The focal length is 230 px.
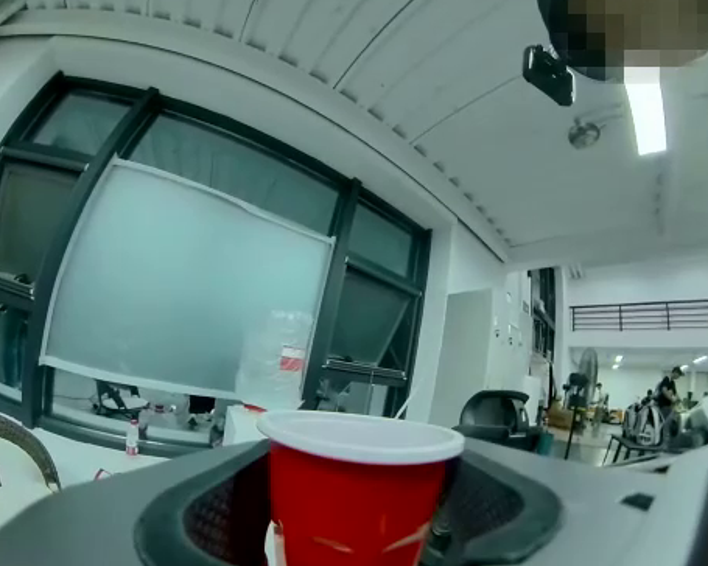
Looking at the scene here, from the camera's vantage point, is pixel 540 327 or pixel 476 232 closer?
pixel 476 232

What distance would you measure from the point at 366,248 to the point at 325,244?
443 millimetres

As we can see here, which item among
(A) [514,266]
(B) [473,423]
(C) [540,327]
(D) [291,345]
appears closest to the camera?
(B) [473,423]

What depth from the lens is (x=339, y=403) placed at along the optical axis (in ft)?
6.438

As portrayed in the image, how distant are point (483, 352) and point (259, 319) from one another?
147.8 cm

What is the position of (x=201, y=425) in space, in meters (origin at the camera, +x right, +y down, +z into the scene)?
(-1.107, 0.975, 1.313)

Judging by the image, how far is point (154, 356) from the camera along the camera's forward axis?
1.055 metres

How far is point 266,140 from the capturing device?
1662 mm

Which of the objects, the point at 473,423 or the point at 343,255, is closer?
the point at 473,423

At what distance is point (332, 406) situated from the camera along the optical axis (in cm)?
191.1

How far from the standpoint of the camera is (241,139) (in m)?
1.600

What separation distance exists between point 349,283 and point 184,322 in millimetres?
1218

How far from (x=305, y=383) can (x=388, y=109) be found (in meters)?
2.064

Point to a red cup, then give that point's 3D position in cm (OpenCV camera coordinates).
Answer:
(360, 526), at (0.1, 6.7, 4.4)

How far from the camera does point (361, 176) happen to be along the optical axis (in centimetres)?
194.2

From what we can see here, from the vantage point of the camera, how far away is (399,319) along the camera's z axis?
86.56 inches

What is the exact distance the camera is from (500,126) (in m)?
1.461

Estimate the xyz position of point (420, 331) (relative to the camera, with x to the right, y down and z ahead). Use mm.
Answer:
(605, 433, 2036)
